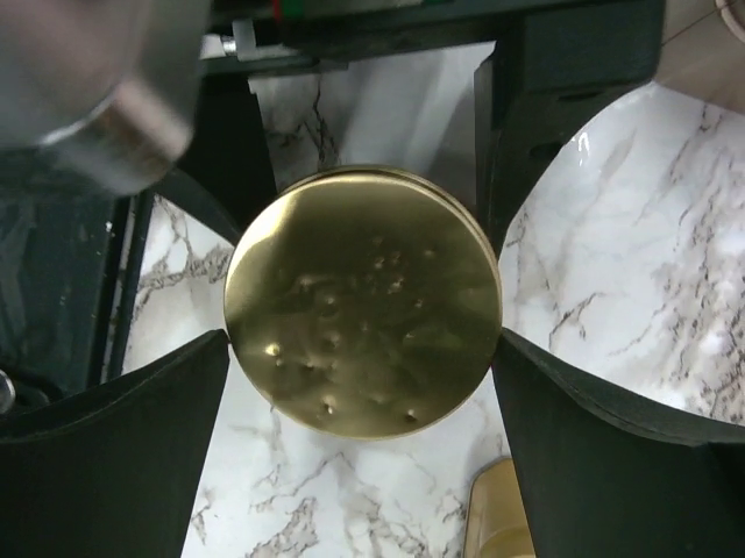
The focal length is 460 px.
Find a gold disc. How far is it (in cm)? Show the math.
Location: (363, 302)
Opposite edges: (225, 303), (499, 303)
Size in the image = 499 − 225 = 274 px
Real size ≈ 8.0 cm
Distance = focal length × real size ÷ size in the image = 460 × 8.0 ÷ 274 = 13.4 cm
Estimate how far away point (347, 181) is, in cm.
12.3
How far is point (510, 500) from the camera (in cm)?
18.1
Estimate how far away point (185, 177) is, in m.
0.12
